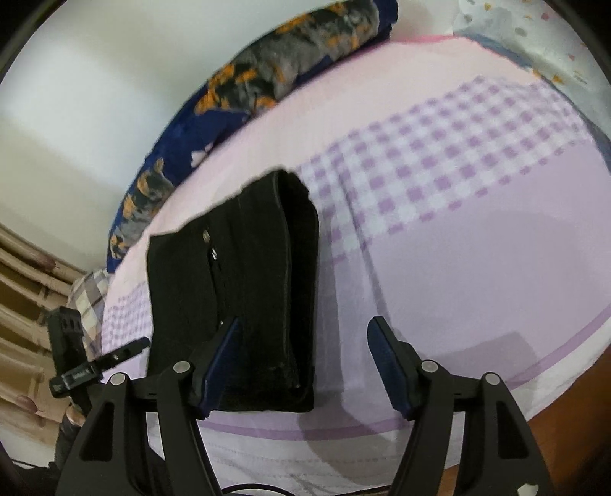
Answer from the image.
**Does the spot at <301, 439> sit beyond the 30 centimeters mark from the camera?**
no

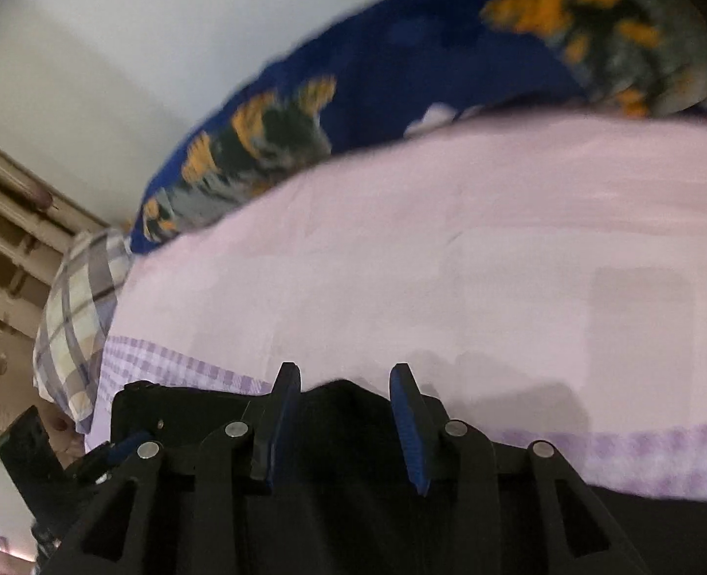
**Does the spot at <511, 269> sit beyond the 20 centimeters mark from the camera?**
no

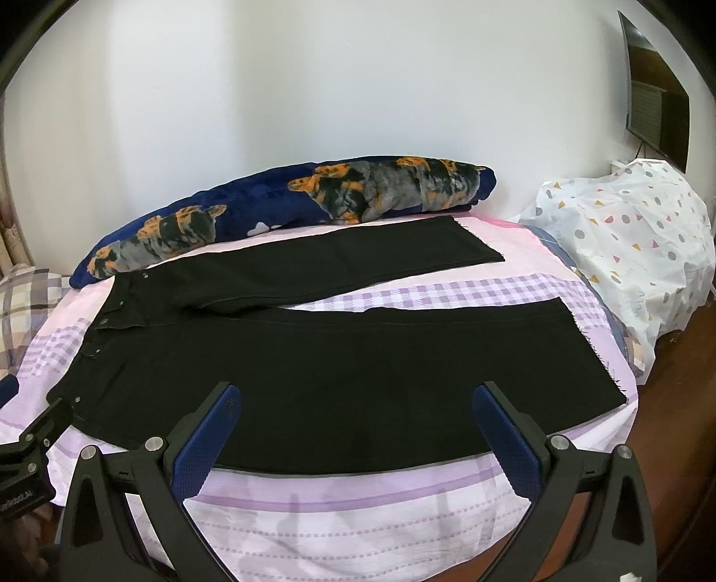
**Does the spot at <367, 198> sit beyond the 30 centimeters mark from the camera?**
yes

